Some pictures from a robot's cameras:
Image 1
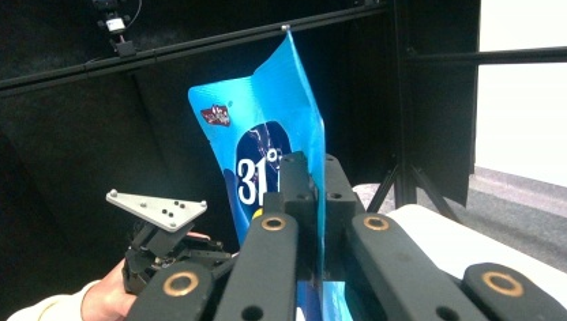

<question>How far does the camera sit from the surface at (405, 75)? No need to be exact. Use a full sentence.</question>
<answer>The z-distance from the camera to the surface at (405, 75) is 4 ft.</answer>
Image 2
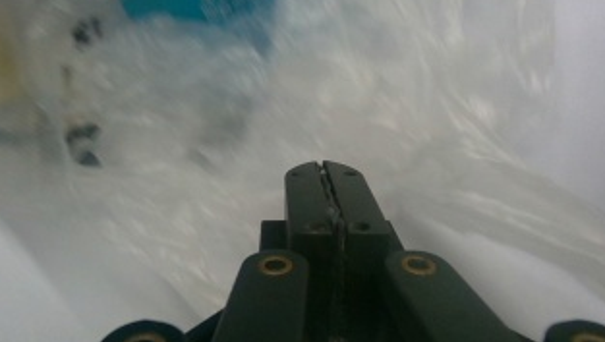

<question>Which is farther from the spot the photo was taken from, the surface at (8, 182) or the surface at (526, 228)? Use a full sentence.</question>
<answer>Comparing how far the surface at (8, 182) and the surface at (526, 228) are from the camera, the farther is the surface at (8, 182).</answer>
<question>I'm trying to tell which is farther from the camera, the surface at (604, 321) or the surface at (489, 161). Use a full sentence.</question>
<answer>Seen from the camera, of the surface at (604, 321) and the surface at (489, 161) the further one is the surface at (489, 161).</answer>
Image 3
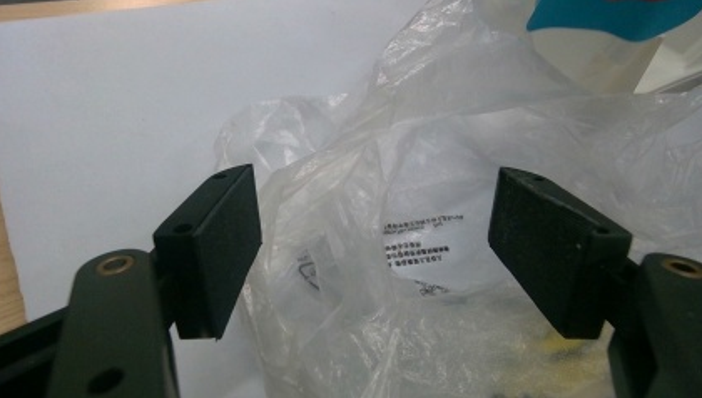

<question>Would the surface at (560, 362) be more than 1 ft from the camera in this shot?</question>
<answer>Nope</answer>
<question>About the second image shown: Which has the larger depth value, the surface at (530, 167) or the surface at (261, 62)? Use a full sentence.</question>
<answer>Between the surface at (530, 167) and the surface at (261, 62), the greater distance from the camera belongs to the surface at (261, 62).</answer>
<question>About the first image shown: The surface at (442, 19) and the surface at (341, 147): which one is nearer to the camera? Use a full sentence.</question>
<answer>Between the surface at (341, 147) and the surface at (442, 19), the nearer to the camera turns out to be the surface at (442, 19).</answer>
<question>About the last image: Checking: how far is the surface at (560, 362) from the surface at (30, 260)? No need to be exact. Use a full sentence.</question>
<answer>The estimated distance from the surface at (30, 260) to the surface at (560, 362) is 1 ft.</answer>
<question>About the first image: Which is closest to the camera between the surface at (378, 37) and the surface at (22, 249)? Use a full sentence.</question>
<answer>Between the surface at (378, 37) and the surface at (22, 249), the lens is nearest to the surface at (22, 249).</answer>
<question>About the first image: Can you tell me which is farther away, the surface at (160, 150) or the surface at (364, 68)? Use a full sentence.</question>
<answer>Between the surface at (160, 150) and the surface at (364, 68), the object deeper in the scene is the surface at (364, 68).</answer>
